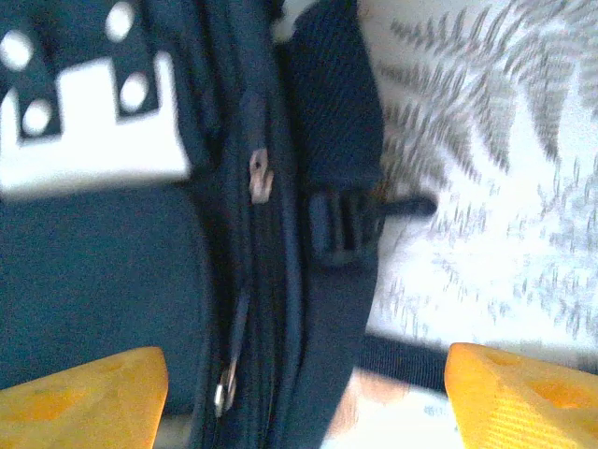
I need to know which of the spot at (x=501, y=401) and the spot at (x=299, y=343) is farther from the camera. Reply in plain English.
The spot at (x=299, y=343), by depth.
